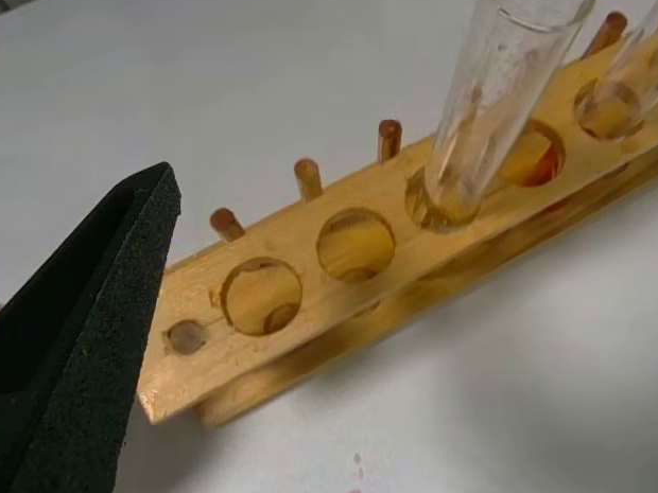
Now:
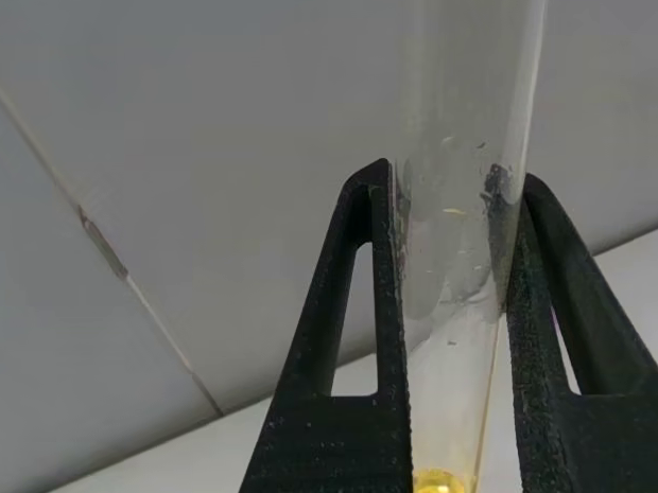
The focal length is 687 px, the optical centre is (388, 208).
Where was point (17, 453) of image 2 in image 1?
out of view
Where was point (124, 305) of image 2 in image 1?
out of view
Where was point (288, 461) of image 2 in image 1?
on the gripper
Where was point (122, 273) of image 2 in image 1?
out of view
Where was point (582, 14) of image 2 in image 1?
out of view
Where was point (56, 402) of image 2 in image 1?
out of view
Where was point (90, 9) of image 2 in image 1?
out of view
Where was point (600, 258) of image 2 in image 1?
out of view
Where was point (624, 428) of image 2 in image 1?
on the gripper
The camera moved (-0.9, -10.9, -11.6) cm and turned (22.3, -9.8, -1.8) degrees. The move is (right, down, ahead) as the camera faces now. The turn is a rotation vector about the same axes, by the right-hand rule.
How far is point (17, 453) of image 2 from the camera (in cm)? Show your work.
Same point in image 1: out of view, so can't triangulate
Depth ≈ 42.6 cm
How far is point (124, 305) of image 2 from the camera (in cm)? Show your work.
Same point in image 1: out of view, so can't triangulate
Depth ≈ 37.5 cm
